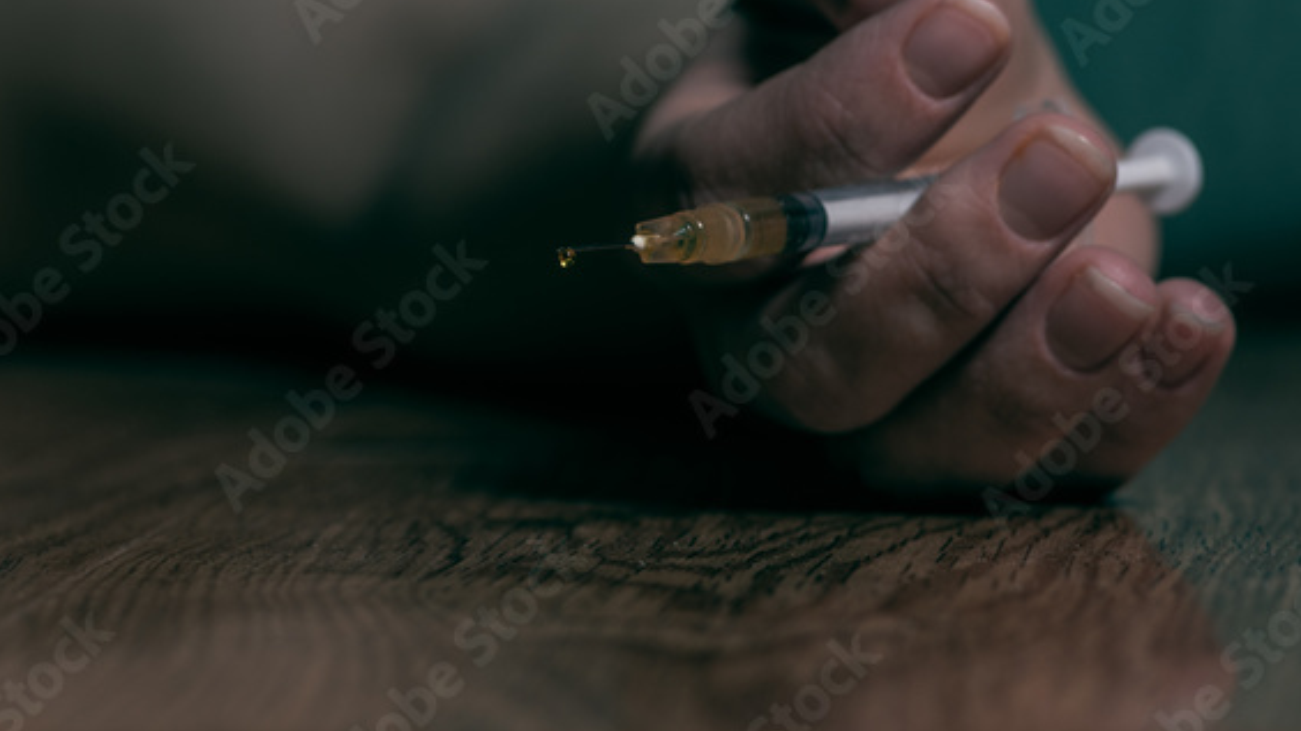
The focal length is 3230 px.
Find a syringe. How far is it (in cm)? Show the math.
Location: (870, 210)
Edges: (561, 257), (1198, 164)
Size in pixels = sqrt((1198 - 561)^2 + (257 - 164)^2) = 644 px
Real size ≈ 10.5 cm
Depth = focal length * real size / size in pixels = 3230 * 10.5 / 644 = 52.7 cm
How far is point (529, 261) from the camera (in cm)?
65.4
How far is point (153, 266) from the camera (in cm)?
76.8
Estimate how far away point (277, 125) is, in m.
0.722
